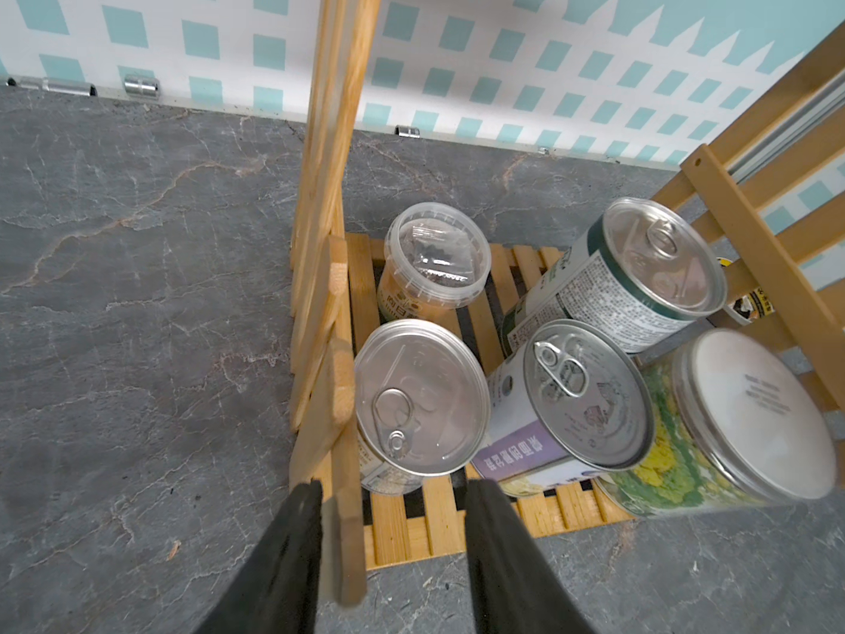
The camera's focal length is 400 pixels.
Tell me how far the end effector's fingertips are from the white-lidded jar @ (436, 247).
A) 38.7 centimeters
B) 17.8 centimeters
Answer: B
